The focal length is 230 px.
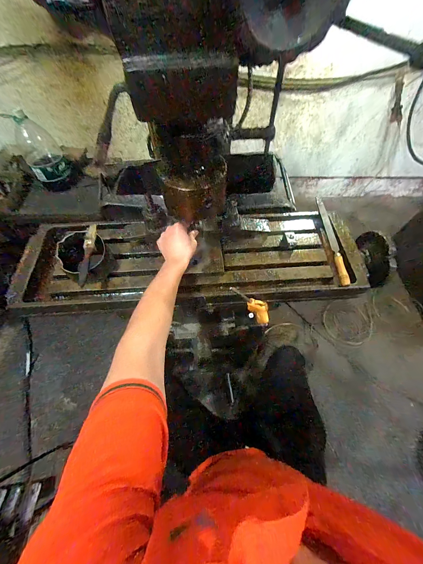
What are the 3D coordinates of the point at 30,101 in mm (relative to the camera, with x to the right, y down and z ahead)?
(-1077, -1071, 1362)

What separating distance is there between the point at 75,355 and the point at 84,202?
4.176ft

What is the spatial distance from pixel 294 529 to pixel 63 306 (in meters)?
0.481

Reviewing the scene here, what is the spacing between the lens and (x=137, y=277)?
1.857 feet

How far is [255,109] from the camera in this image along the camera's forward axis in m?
1.382

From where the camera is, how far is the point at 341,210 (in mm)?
2017

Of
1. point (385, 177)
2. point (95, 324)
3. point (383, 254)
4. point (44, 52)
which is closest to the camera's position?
point (95, 324)

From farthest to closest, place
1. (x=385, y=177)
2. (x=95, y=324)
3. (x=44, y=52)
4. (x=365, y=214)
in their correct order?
(x=365, y=214) > (x=385, y=177) > (x=44, y=52) > (x=95, y=324)

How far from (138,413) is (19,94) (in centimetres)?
199.7

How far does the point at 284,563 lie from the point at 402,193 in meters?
2.579

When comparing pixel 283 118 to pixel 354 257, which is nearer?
pixel 354 257

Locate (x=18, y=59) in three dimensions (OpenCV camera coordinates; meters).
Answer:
(-1.018, -1.170, 1.207)

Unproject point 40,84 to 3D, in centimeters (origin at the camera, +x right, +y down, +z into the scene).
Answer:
(-95.9, -110.9, 128.6)

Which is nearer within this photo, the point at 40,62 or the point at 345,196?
the point at 40,62

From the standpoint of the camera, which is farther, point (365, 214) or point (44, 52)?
point (365, 214)

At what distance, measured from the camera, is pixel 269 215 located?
2.048 feet

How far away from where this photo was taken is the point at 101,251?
519 mm

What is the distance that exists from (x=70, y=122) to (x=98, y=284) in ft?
4.797

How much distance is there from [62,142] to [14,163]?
0.319 meters

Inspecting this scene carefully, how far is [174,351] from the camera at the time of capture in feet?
2.045

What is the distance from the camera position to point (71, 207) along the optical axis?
1.409 metres

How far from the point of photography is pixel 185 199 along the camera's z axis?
1.709ft

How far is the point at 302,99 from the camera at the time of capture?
1330mm
